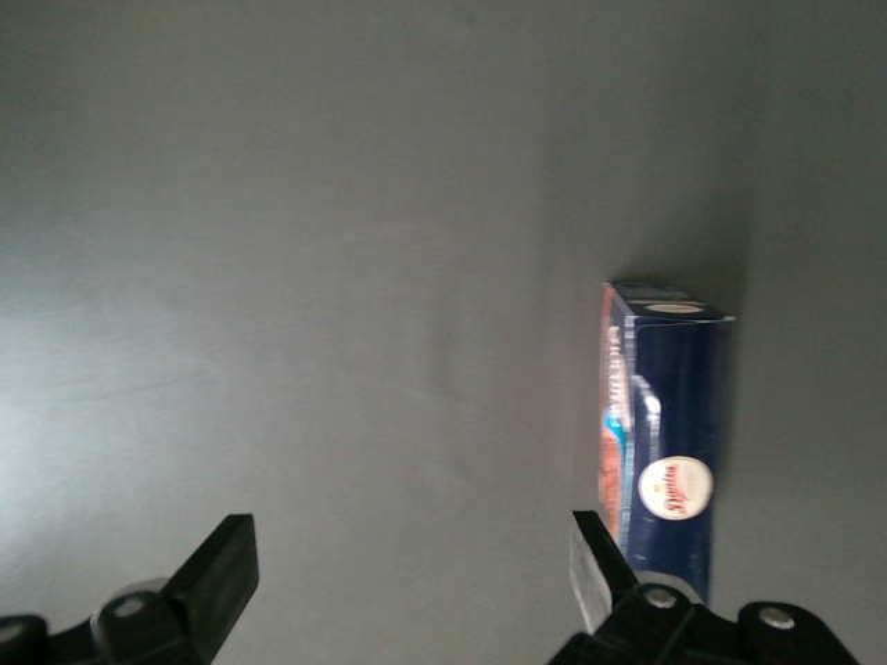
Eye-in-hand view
Prompt: You're trying to reach the cookie box located at <664, 442>. Move left or right?
(1) right (2) left
Response: (1) right

Prompt: Distance from the jaw tips to the cookie box located at <664, 442> along the approach axis?
(1) 3 cm (2) 6 cm (3) 11 cm
Response: (2) 6 cm

